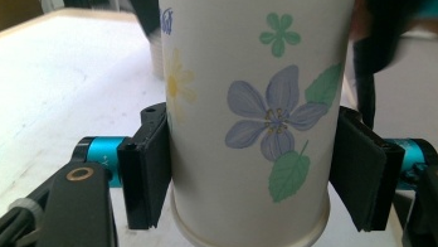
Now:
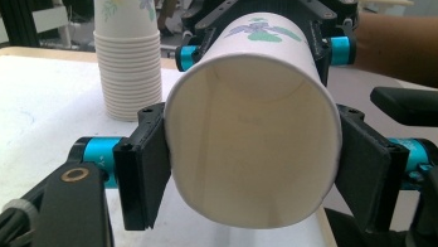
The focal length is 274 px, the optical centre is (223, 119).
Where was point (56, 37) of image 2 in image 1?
[105, 2]
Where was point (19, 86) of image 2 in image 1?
[72, 45]
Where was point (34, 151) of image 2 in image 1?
[86, 107]
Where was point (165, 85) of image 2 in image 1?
hidden
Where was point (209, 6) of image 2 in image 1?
out of view
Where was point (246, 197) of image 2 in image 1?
[318, 163]
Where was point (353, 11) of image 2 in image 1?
out of view
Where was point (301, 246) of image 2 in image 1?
hidden
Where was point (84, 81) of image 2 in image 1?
[132, 41]
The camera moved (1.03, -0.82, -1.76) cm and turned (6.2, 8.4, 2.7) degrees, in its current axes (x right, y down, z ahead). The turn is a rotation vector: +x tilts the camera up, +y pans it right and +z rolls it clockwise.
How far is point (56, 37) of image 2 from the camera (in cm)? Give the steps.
Match in image 1: (105, 2)
Lens distortion: small
Without the rotation = (105, 2) rotated by (-6.2, -8.4, -2.7) degrees = (55, 35)
Shift in y = 35 - 37 = -2 px, too small to triangulate
Depth by eye ≈ 253.1 cm
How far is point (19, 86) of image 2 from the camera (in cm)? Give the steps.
Match in image 1: (72, 45)
Lens distortion: small
Without the rotation = (72, 45) rotated by (-6.2, -8.4, -2.7) degrees = (16, 79)
Shift in y = 79 - 86 = -7 px, too small to triangulate
Depth by eye ≈ 39.9 cm
